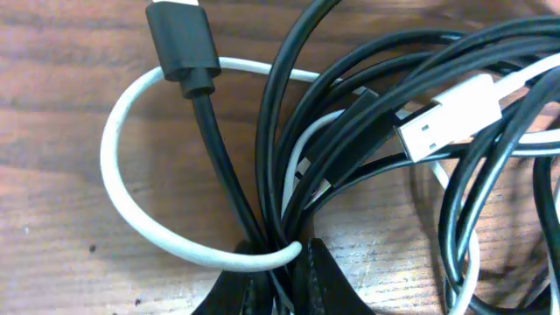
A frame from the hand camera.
How wide does the hand have to open to take the white plug at pixel (442, 122) in millimetres? Format: JSON -> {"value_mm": 13}
How far into the scene is the black plug at pixel (182, 39), counting from the camera in millimetres? Format: JSON -> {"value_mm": 64}
